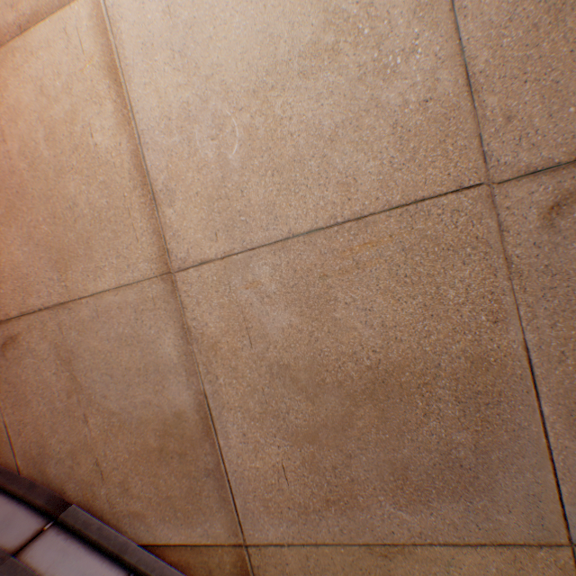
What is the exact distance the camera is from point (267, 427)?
146 cm

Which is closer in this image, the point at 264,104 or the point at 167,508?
the point at 264,104

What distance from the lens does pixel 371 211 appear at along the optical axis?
1.25 metres

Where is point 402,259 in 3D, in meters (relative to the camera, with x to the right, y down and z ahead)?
(0.49, -0.12, 1.24)

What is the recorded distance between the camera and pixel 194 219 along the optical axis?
145cm

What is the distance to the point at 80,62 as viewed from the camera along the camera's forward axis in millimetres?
1523

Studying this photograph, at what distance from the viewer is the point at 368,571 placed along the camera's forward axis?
4.62 feet

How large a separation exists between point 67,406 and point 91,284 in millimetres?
795

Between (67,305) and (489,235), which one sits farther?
(67,305)

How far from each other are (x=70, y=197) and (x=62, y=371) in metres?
1.04

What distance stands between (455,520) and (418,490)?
0.63ft

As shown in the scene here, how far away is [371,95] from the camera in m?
1.21

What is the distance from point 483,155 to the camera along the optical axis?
1.13 metres

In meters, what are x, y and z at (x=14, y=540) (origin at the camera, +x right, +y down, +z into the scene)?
(-1.42, 1.31, 1.50)

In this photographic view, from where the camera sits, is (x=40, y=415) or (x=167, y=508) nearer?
(x=167, y=508)

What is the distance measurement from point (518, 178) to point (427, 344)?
0.74 m

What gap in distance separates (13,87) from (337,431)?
2.58m

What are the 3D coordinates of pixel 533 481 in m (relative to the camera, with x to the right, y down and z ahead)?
(1.02, 0.81, 1.20)

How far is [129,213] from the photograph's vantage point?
5.05 feet

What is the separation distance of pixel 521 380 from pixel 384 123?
1.20m

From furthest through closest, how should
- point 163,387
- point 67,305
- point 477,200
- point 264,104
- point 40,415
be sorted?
point 40,415
point 67,305
point 163,387
point 264,104
point 477,200

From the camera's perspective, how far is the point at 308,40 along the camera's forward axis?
125 cm

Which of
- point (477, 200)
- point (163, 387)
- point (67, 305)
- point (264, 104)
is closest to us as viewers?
point (477, 200)
